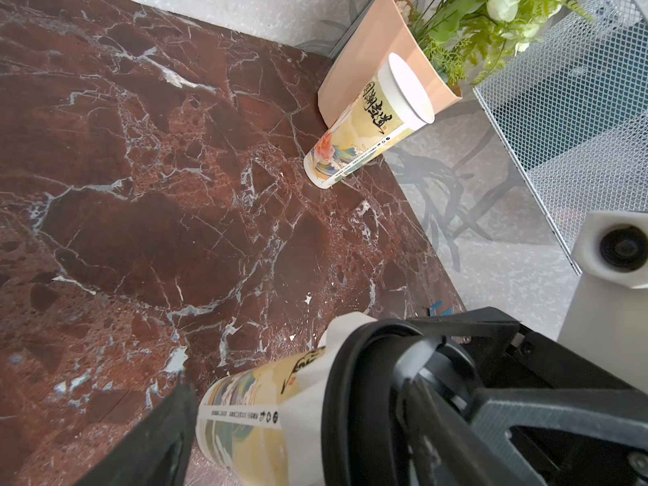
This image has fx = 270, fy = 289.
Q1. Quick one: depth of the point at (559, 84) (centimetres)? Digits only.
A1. 45.2

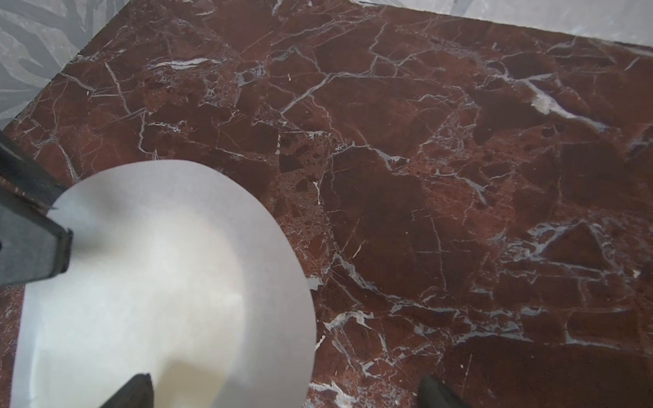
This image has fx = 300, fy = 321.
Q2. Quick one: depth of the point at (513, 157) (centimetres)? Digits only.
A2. 32.1

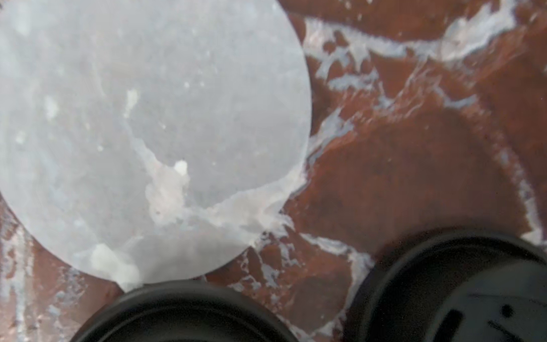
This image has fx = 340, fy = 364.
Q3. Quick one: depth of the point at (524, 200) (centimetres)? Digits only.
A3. 15.9

